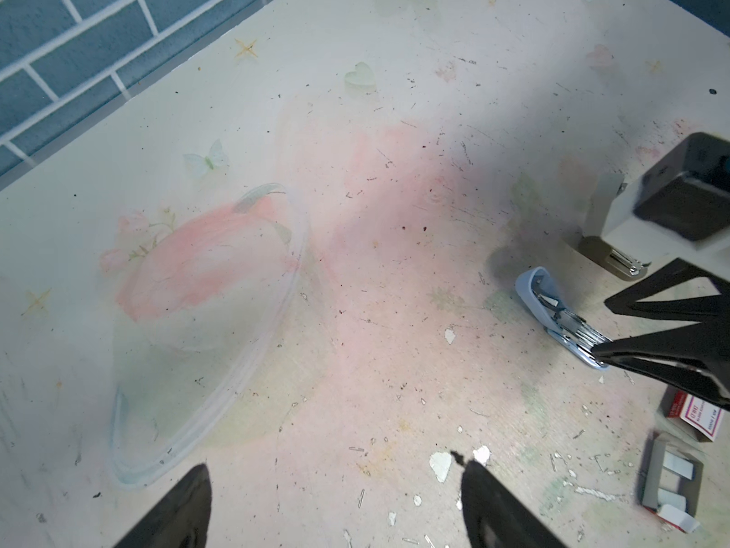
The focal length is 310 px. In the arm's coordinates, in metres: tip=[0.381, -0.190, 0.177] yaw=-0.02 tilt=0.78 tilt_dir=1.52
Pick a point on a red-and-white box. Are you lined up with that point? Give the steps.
Red-and-white box: pixel (690, 412)
Going straight down, the gripper lands at: (324, 431)
Offset right in the image ≈ 0.307 m
Offset up in the image ≈ 0.013 m
Image right, in the arm's axes = (cos(yaw), sin(yaw)) = (cos(-0.02), sin(-0.02)) = (1.000, -0.020)
Image up, in the arm's axes = (-sin(yaw), cos(yaw)) = (0.020, 1.000)
Move = offset right × image right + offset up × image up = 0.307 × (1.000, -0.020) + 0.013 × (0.020, 1.000) = (0.307, 0.007) m
New position = tip + move = (0.381, -0.190) + (0.307, 0.007) = (0.688, -0.183) m
Length of the move = √(0.307² + 0.007²) = 0.307 m
Lined up (within 0.02 m)? 0.307 ≥ 0.02, so no
